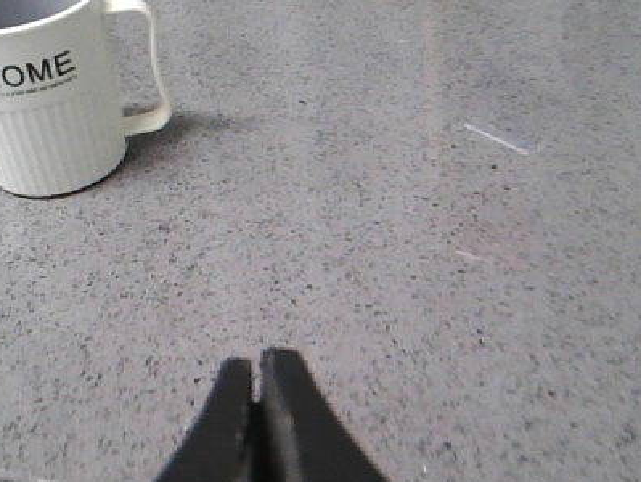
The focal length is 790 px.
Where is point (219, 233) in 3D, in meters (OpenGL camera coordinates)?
(-0.049, 0.003, -0.377)

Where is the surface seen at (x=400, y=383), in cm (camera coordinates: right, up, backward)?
(3.0, -5.3, -30.2)

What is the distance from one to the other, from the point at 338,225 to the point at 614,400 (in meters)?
0.141

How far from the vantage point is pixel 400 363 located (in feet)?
1.012

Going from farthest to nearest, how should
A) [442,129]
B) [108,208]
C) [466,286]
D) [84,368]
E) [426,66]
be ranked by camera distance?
[426,66] → [442,129] → [108,208] → [466,286] → [84,368]

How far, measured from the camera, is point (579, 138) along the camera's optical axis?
422mm

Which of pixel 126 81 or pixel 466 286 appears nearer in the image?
pixel 466 286

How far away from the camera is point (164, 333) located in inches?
12.89

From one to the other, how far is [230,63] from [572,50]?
0.215 metres

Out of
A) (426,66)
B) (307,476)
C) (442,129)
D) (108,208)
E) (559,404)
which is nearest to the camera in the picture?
(307,476)

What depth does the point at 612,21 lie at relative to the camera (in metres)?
0.527

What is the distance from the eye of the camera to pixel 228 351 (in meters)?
0.318

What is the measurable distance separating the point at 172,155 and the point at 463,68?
0.188m

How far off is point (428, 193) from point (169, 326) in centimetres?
14.5

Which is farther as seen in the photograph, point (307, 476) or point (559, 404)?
point (559, 404)

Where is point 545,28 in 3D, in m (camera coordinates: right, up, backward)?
(0.146, 0.140, -0.528)

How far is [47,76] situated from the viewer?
0.362 metres

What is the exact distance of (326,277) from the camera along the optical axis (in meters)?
0.349

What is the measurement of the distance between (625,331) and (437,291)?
0.072 metres

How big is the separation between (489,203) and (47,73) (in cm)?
21.8

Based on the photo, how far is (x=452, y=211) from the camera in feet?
1.248

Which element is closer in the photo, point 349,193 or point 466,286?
point 466,286

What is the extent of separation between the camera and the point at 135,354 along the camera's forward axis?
0.318 metres
